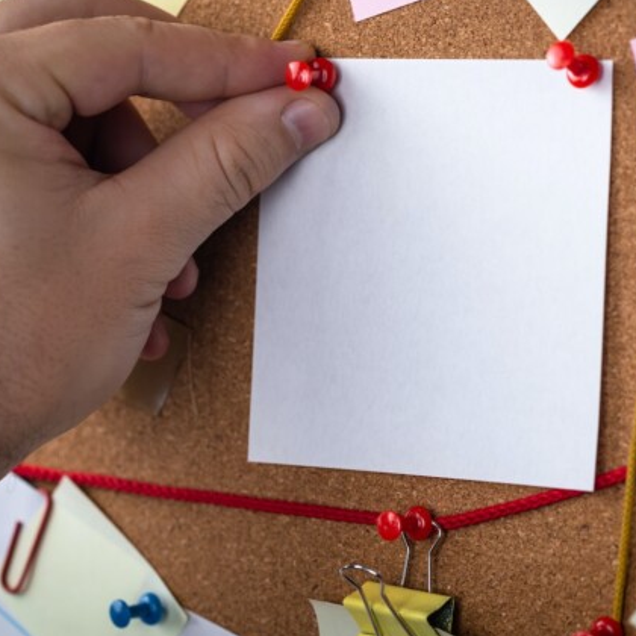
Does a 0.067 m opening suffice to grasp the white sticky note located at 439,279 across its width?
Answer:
No.
